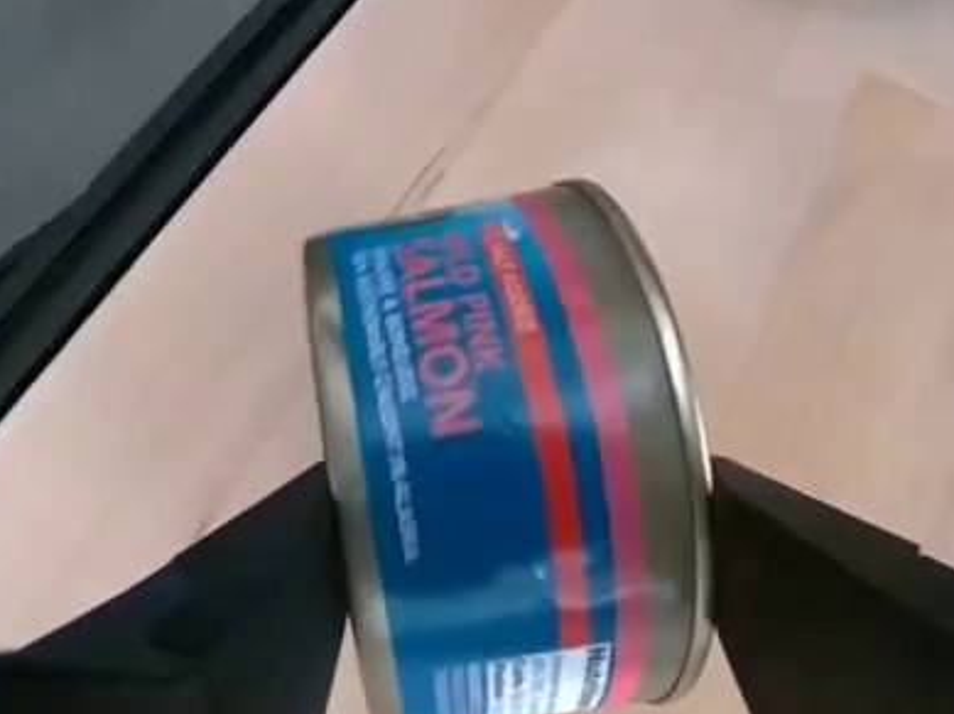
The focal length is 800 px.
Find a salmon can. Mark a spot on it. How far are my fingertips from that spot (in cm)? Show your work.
Where the fingertips would meet: at (534, 494), depth ≈ 10.9 cm
Salmon can: at (506, 452), depth ≈ 9.0 cm
Ahead = object depth - fingertip depth = 9.0 - 10.9 = -1.9 cm
Right of the fingertips ≈ -0.5 cm
Down from the fingertips ≈ -0.8 cm
Distance = √(ahead² + right² + down²) = √((-1.9)² + (-0.5)² + (-0.8)²) = 2.1 cm
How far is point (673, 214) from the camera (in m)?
0.208
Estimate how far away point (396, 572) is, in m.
0.089
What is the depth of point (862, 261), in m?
0.208
